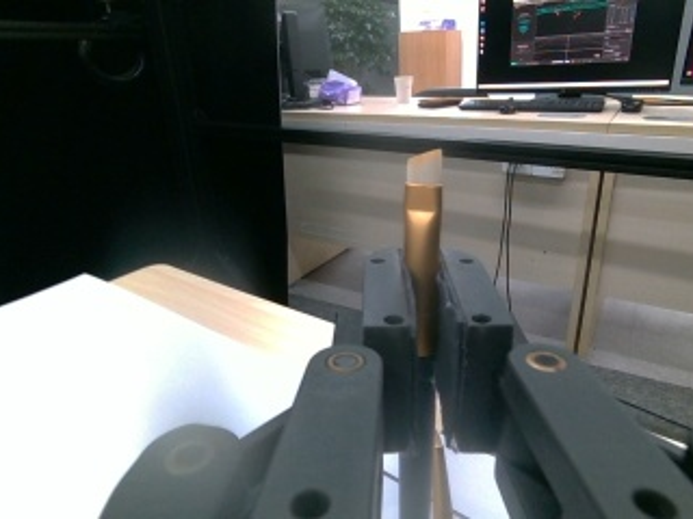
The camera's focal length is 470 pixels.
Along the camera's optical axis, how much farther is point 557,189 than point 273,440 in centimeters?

121 cm, approximately.

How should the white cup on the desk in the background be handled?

Grip gently and keep it upright.

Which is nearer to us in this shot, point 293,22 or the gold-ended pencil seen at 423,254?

The closer one is the gold-ended pencil seen at 423,254.

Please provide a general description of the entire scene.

A dark grey gripper holds a brush with a pale, slanted tip and a gold-coloured metal section upright in the foreground. A bright white surface and a light wooden board lie to the left, beside a large black area. In the background, a desk holds a monitor, a keyboard, a white cup and a purple and white package.

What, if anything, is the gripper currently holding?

A brush with a gold-coloured metal section.

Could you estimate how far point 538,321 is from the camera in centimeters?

154 cm or so.

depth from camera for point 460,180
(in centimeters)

Close to 145 cm.

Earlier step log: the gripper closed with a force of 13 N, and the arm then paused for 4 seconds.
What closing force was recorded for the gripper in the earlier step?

The recorded closing force was 13 N.

